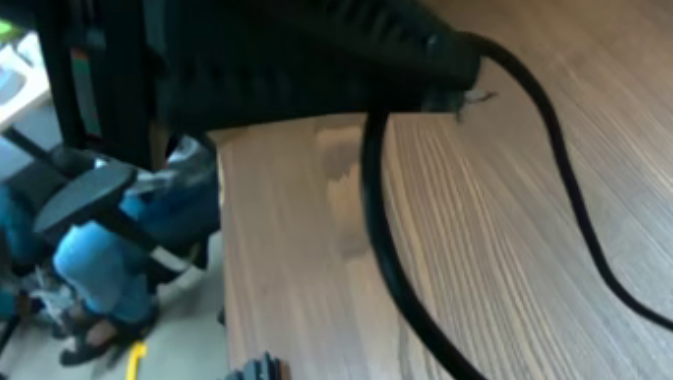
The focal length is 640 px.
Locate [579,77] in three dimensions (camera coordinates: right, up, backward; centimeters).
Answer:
(23.0, 10.7, -57.8)

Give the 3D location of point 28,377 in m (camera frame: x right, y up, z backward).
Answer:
(-1.073, -0.668, -2.454)

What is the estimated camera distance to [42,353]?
98.50 inches

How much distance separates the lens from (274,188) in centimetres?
76.5

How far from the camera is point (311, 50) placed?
15.1 centimetres

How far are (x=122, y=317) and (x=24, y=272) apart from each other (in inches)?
20.47

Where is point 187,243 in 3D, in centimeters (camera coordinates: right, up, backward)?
(-30.8, -11.5, -143.6)

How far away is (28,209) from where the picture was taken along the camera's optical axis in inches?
91.65

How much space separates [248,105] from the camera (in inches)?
6.44

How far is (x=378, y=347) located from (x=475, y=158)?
19.9cm

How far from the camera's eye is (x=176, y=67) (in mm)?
154

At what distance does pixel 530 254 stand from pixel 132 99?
15.45 inches

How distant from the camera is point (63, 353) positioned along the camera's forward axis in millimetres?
2340

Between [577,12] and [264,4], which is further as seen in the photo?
[577,12]

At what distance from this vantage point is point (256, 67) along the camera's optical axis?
15.5 centimetres

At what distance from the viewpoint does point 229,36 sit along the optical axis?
0.483 ft

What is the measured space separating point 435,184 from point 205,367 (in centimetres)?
147.6

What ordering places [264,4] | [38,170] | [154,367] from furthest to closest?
[38,170] → [154,367] → [264,4]

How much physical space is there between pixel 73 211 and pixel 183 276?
1016mm

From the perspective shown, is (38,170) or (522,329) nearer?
(522,329)

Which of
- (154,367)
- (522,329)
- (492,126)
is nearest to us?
(522,329)

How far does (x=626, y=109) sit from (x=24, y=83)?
1873 millimetres

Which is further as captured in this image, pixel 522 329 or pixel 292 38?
pixel 522 329
